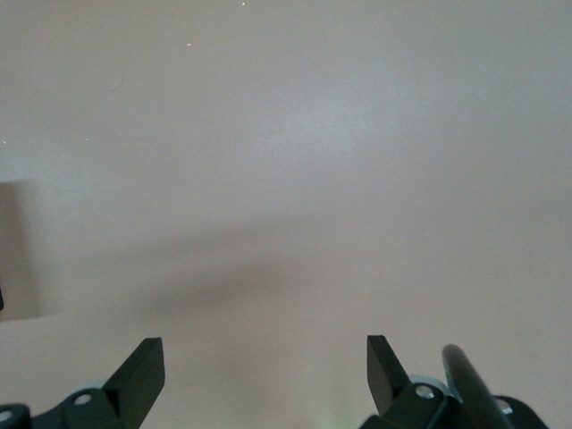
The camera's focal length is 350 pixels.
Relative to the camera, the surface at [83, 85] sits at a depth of 58.7 cm.
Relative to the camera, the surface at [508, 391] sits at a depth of 67.9 cm.
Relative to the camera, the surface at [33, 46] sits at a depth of 57.7 cm.
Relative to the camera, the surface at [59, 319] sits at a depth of 63.9 cm.
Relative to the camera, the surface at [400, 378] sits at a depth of 11.4 cm.
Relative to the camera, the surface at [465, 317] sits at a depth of 65.7 cm.
